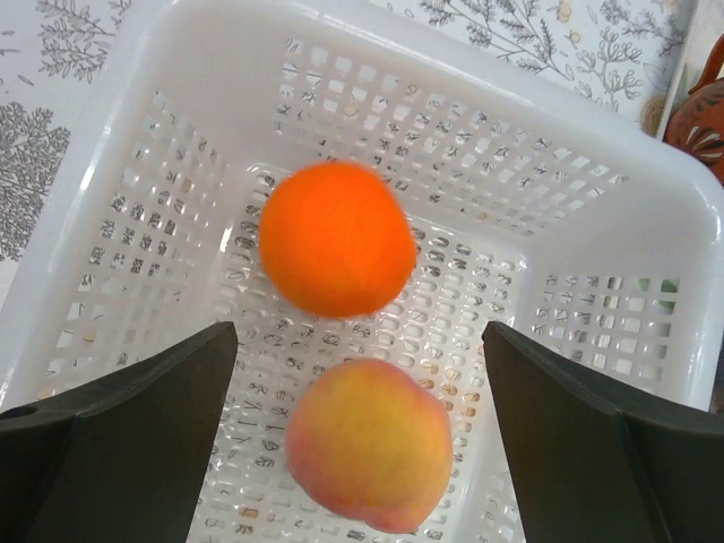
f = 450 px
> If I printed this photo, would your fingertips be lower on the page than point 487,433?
No.
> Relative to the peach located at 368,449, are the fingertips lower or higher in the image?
In the image, the fingertips appear higher than the peach located at 368,449.
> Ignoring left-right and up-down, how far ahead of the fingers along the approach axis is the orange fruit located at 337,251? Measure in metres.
The axial distance from the jaws to the orange fruit located at 337,251 is 0.048 metres.
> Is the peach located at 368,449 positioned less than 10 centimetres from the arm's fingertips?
Yes
